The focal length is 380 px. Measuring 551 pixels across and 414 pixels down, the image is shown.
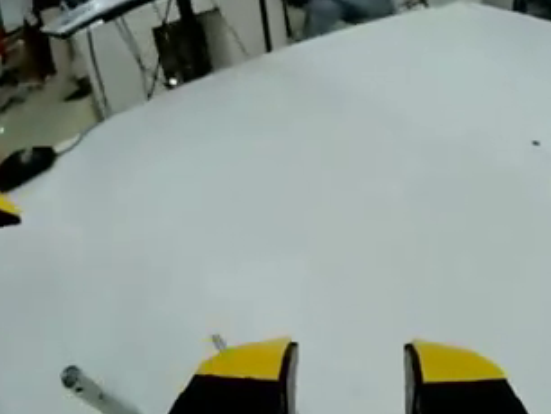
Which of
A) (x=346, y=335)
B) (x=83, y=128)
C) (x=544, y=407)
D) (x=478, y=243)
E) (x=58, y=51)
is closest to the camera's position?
(x=544, y=407)

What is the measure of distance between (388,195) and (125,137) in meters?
0.358

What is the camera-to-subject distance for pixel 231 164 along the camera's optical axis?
38.6cm

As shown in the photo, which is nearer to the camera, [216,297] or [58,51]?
[216,297]

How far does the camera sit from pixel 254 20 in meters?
1.938

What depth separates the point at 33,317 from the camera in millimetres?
269

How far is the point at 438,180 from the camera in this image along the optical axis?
12.21 inches

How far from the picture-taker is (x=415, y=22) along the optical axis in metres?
0.700

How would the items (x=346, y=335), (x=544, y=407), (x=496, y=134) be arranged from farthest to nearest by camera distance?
(x=496, y=134) → (x=346, y=335) → (x=544, y=407)

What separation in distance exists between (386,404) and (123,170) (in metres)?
0.367

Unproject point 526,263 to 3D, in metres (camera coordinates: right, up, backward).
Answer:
(0.173, -0.044, -0.223)

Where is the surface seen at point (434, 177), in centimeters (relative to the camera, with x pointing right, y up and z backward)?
(14.0, 2.5, -31.4)

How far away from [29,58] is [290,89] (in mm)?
4376

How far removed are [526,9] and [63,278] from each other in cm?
430.9

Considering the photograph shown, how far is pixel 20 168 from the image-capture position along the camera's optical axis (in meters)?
0.452

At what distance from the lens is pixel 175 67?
2.326 metres

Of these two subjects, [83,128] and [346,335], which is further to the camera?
[83,128]

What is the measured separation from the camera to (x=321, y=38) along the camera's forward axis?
0.671 metres

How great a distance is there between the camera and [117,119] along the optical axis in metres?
0.540

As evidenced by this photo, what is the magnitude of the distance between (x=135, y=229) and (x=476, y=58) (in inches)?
21.34

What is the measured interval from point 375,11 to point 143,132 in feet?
6.072

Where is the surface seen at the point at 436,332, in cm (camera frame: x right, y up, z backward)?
(9.4, -7.8, -20.7)

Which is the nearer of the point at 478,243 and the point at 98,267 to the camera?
the point at 478,243
